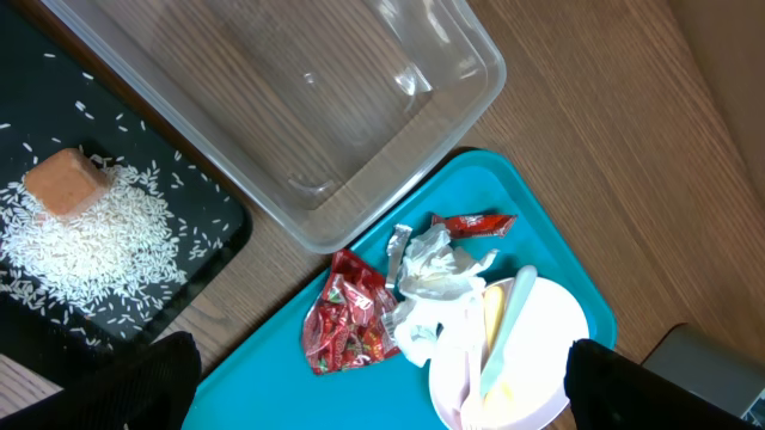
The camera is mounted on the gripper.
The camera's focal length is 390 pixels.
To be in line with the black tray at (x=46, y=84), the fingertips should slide 24 cm to the left.
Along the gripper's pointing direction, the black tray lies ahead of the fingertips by 22 cm.
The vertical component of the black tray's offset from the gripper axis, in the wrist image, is 4 cm up.
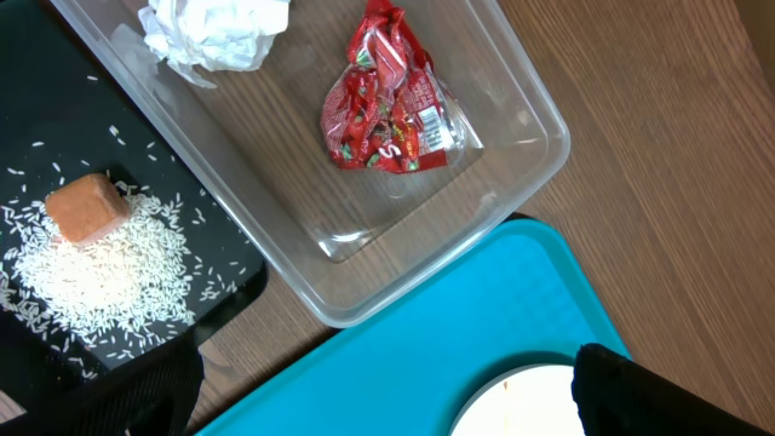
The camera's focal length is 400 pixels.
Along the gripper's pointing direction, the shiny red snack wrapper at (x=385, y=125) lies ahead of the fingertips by 22 cm.
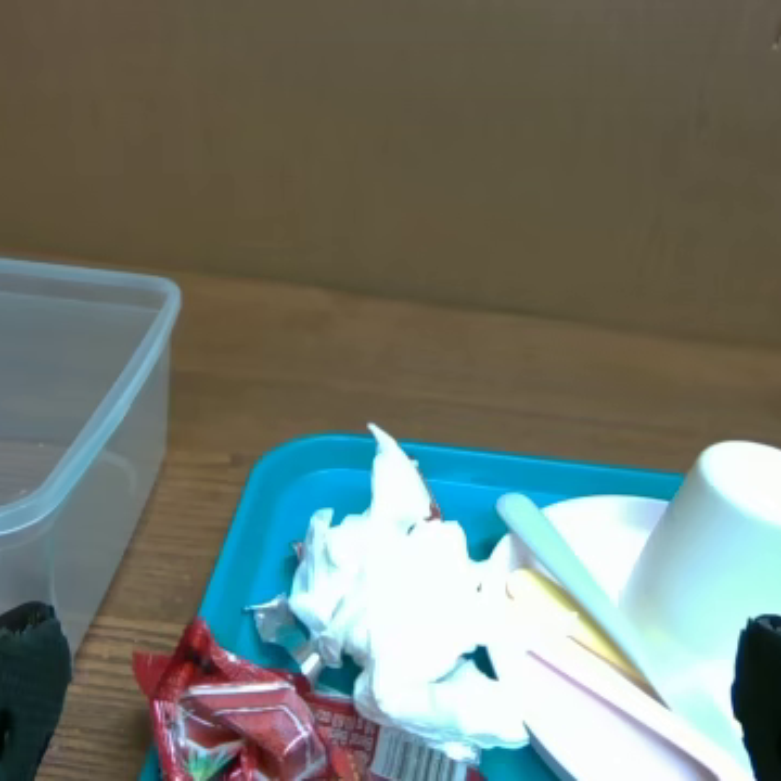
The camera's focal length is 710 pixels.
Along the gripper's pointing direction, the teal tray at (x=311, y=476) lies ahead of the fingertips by 25 cm.
